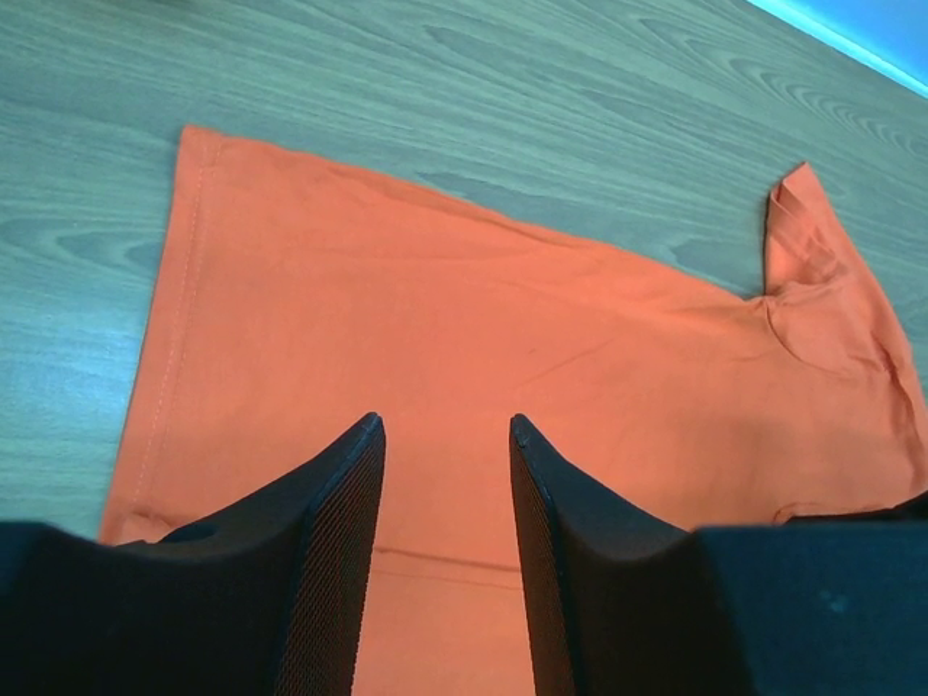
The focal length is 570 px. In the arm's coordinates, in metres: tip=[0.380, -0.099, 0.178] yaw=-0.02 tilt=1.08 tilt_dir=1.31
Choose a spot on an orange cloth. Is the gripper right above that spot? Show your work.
Orange cloth: pixel (329, 293)
Going straight down, the gripper lands at: (329, 435)
Gap right in the image: about -0.002 m
Gap up in the image: about 0.075 m
Image right, in the arm's axes = (cos(yaw), sin(yaw)) = (cos(-0.02), sin(-0.02)) = (1.000, -0.020)
Image up, in the arm's axes = (-sin(yaw), cos(yaw)) = (0.020, 1.000)
Move = gap right * image right + gap up * image up = -0.002 * (1.000, -0.020) + 0.075 * (0.020, 1.000) = (-0.001, 0.075) m
Goal = tip + move = (0.380, -0.099) + (-0.001, 0.075) = (0.379, -0.024) m
Length of the move = sqrt((-0.001)^2 + 0.075^2) = 0.075 m
Lined up (within 0.02 m)? 0.075 >= 0.02, so no
